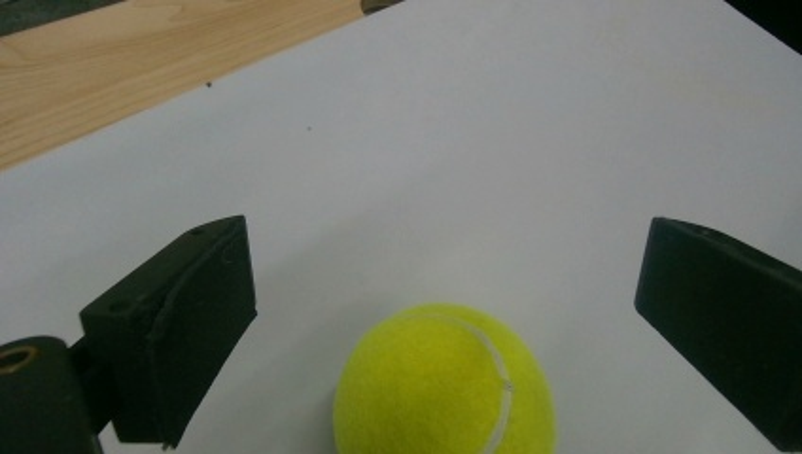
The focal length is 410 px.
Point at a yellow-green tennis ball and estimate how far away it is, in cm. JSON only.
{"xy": [443, 390], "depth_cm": 10.1}
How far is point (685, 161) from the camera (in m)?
0.249
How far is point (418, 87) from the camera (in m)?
0.234
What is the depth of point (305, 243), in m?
0.182
